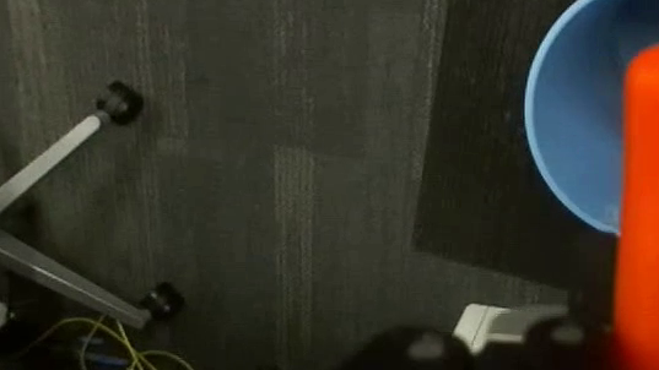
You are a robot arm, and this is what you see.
Q: depth check: the surface at x=21, y=65 beyond the point at x=582, y=115? Answer yes or no.
A: yes
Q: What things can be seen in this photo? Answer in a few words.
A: Chair legs, carpet, dark mat, blue round container, orange object, yellow cable, white object
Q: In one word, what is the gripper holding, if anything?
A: Unclear
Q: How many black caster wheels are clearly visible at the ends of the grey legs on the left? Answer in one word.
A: Two
Q: distance the point at x=582, y=115 and the surface at x=146, y=226
I need it in cm.
A: 146 cm
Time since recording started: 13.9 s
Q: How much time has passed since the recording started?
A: 13.9 seconds have passed since the recording started.
